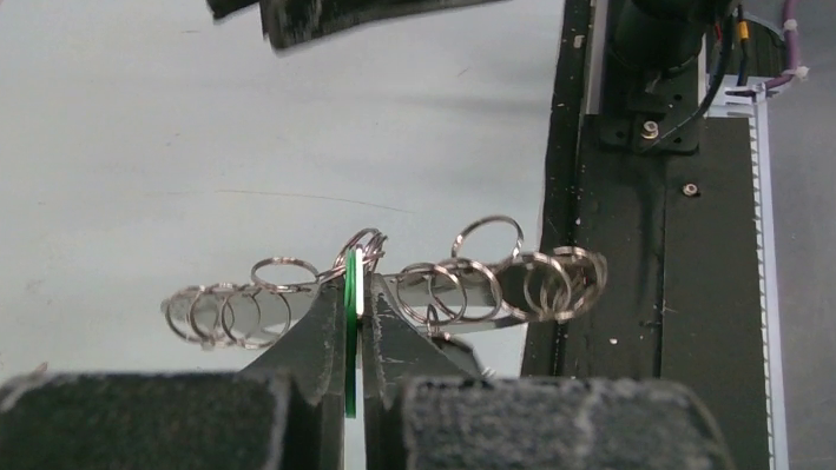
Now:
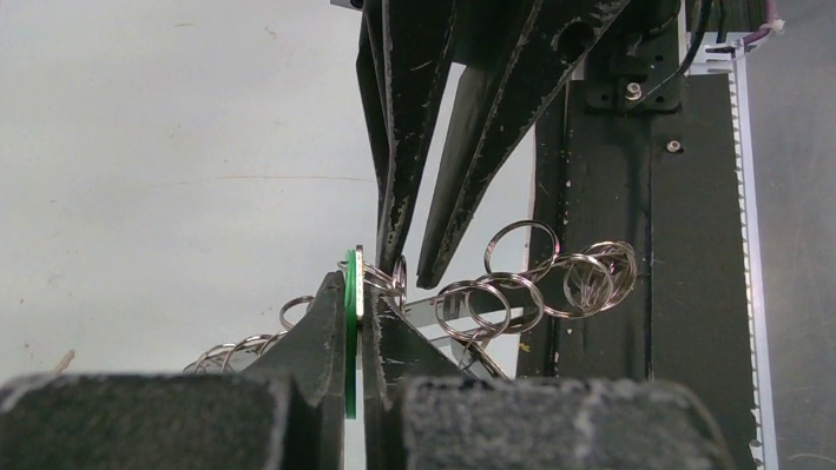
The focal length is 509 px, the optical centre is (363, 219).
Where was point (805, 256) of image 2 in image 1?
[827, 315]
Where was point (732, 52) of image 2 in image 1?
[753, 96]
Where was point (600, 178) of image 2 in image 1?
[612, 218]
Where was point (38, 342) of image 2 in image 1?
[10, 351]
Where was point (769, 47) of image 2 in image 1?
[792, 94]
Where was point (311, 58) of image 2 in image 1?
[319, 73]
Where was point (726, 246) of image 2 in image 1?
[743, 299]
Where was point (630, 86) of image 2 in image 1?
[647, 124]
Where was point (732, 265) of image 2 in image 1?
[749, 320]
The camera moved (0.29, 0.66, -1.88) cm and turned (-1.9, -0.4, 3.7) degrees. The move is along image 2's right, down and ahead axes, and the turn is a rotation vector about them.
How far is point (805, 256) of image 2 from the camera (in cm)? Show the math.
Same point in image 1: (827, 315)
Lens distortion: small
Without the rotation = (827, 315) rotated by (1.9, 0.4, -3.7) degrees = (836, 268)
Disparity in x = 836 - 805 = 31 px
Pixels from centre = 836 - 363 = 473 px
Depth = (focal length · move right - pixels from centre · move ahead) / disparity = (509 · 0.29 - 473 · (-1.88)) / 31 = (147.61 - (-889.24)) / 31 = 1036.85 / 31 = 33.4 cm
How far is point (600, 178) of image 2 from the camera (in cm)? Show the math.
Same point in image 1: (612, 218)
Lens distortion: small
Without the rotation = (612, 218) rotated by (1.9, 0.4, -3.7) degrees = (616, 185)
Disparity in x = 616 - 600 = 16 px
Pixels from centre = 616 - 363 = 253 px
Depth = (focal length · move right - pixels from centre · move ahead) / disparity = (509 · 0.29 - 253 · (-1.88)) / 16 = (147.61 - (-475.64)) / 16 = 623.25 / 16 = 39.0 cm
